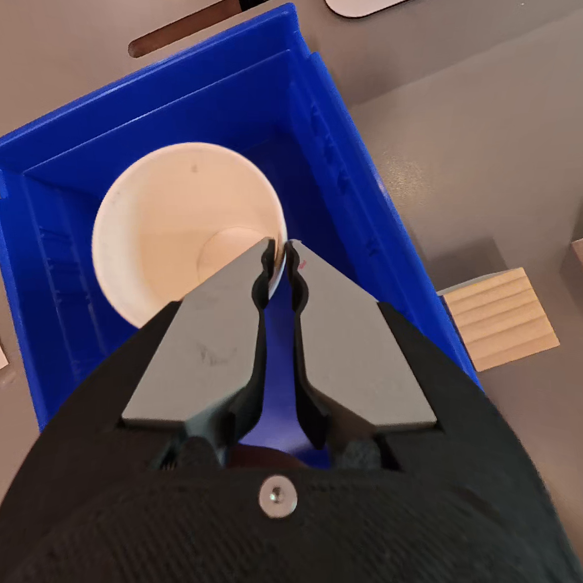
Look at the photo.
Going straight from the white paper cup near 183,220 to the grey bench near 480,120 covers 25.4 centimetres.
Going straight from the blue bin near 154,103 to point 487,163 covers 25.5 centimetres.
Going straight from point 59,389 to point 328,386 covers 18.5 centimetres.
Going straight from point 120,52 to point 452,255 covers 36.1 centimetres.
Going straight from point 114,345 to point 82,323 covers 3.0 centimetres.
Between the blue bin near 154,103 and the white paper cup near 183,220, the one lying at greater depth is the blue bin.
